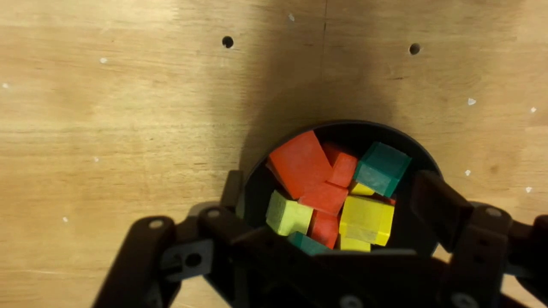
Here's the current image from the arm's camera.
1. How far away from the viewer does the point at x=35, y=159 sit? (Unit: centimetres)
28.2 centimetres.
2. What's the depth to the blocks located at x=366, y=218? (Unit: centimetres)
26.6 centimetres.
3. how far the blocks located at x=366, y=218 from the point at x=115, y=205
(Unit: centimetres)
23.4 centimetres.
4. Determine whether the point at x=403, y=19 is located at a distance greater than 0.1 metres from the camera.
Yep.
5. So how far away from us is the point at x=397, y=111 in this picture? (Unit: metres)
0.289 metres.
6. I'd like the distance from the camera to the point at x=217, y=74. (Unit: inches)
10.5 inches.
